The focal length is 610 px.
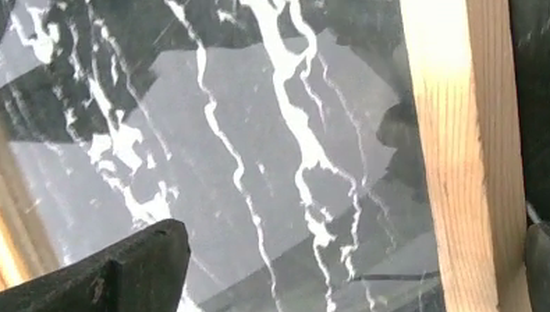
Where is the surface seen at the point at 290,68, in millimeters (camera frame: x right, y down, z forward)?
(5, -25, 178)

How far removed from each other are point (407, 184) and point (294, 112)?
0.041 m

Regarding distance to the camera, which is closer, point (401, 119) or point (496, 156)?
point (496, 156)

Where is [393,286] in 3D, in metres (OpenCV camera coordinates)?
(0.037, 0.041, 0.185)

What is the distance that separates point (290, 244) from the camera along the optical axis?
21.1cm

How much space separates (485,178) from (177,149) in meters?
0.132

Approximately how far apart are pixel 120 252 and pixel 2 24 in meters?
0.194

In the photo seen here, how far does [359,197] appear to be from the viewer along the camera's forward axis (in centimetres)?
17.9

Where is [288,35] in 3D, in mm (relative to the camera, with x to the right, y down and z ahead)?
(4, -34, 173)

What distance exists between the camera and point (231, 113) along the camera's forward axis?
0.667ft

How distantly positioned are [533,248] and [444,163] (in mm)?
28

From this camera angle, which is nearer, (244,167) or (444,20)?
(444,20)

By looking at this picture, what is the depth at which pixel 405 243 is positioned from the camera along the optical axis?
174mm

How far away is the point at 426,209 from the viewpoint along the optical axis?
16.4 centimetres

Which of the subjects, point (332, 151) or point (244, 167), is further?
point (244, 167)

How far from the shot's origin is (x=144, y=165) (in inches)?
9.93

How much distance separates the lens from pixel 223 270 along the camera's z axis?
245 mm

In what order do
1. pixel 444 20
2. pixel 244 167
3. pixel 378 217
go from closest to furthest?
pixel 444 20
pixel 378 217
pixel 244 167

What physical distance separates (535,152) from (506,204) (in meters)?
0.014

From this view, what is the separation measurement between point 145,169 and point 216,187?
0.134ft

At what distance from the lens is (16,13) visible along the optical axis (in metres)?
0.269

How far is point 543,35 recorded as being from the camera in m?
0.123

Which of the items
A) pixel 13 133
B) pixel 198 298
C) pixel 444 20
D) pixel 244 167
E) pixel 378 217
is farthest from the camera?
pixel 13 133
